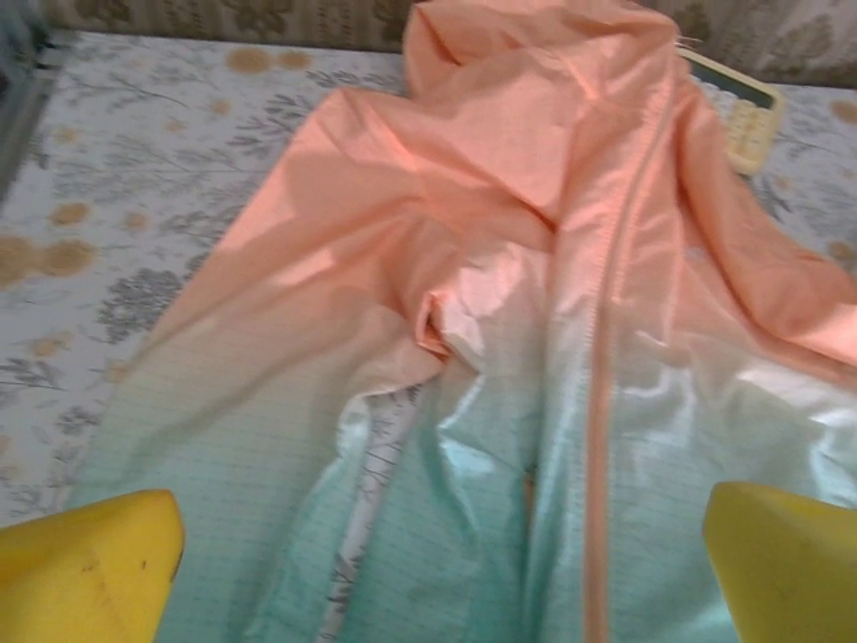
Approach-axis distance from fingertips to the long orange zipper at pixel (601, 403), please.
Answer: about 199 mm
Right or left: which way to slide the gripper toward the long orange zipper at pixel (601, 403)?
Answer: right
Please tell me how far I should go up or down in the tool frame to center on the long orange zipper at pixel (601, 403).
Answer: 114 mm down
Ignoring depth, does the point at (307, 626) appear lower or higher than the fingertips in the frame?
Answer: lower
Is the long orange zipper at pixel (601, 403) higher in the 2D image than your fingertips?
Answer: yes
